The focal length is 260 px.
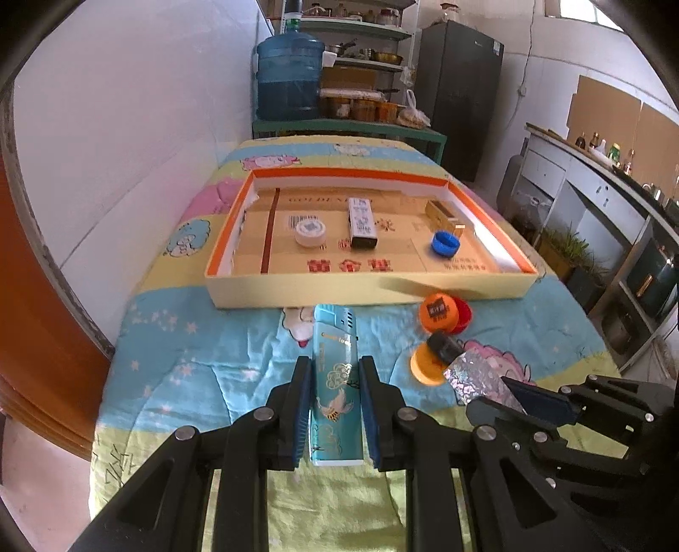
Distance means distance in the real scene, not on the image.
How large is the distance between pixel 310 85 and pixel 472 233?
0.92 meters

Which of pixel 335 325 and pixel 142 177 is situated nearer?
pixel 335 325

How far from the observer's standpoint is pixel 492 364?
0.17 metres

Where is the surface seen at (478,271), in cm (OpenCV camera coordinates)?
(15.0, -2.6, 24.6)

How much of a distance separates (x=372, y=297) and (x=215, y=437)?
148mm

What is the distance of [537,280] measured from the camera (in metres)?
0.25

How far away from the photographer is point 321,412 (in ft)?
0.35

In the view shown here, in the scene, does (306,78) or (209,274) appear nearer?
(209,274)

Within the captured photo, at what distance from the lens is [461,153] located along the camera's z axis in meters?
1.78

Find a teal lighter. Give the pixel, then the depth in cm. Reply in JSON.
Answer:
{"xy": [335, 382], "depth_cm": 11.3}

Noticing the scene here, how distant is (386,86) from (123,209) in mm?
2393

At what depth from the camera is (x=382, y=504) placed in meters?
0.10

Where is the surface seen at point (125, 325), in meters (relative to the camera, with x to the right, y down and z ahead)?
(-0.176, 0.025, 0.165)

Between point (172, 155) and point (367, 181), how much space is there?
10.92 inches

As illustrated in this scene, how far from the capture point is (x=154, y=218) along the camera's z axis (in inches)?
9.09

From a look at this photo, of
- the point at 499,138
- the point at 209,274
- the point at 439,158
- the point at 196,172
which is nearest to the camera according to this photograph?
the point at 209,274

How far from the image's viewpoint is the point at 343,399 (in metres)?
0.11

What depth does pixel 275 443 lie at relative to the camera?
71mm
